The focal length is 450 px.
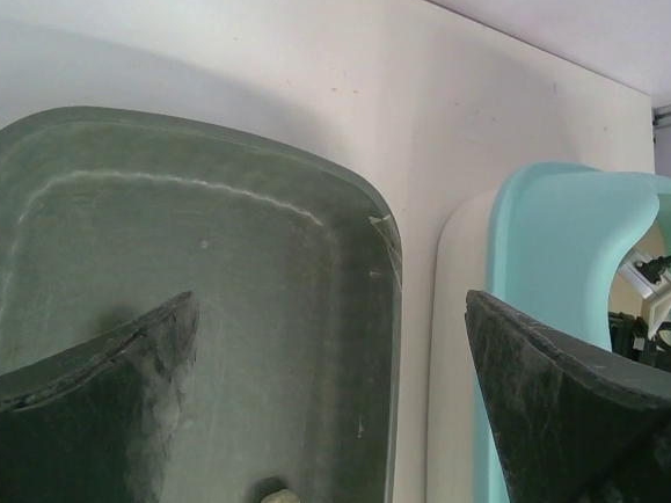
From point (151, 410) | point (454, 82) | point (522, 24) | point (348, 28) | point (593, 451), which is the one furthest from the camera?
point (522, 24)

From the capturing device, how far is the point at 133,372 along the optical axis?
0.102 meters

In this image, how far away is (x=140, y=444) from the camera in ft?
0.346

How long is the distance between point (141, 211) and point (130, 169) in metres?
0.027

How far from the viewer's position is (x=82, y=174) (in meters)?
0.263

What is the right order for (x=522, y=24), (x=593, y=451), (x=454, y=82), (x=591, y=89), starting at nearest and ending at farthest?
(x=593, y=451) < (x=454, y=82) < (x=522, y=24) < (x=591, y=89)

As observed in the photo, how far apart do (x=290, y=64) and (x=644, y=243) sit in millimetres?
451

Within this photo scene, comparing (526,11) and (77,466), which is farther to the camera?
(526,11)

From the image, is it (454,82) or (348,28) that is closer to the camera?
(348,28)

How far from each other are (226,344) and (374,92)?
0.249 meters

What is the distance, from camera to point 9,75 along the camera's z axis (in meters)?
0.252

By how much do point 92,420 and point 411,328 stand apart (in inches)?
13.62

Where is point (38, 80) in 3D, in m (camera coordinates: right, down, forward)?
(-0.173, -0.099, 0.260)

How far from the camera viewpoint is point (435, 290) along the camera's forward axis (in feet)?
1.373

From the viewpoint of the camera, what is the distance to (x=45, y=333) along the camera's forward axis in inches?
10.01

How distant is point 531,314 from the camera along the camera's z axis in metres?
0.325

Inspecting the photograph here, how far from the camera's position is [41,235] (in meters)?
0.255

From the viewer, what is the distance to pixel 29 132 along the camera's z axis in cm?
20.4

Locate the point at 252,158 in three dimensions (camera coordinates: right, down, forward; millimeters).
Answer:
(-52, -58, 279)

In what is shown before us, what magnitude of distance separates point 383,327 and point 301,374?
0.074m

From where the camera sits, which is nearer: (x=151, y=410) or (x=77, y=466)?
(x=77, y=466)

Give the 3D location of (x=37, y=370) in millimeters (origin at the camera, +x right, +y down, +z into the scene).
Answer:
(-57, 23, 86)

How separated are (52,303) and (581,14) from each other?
22.22 inches
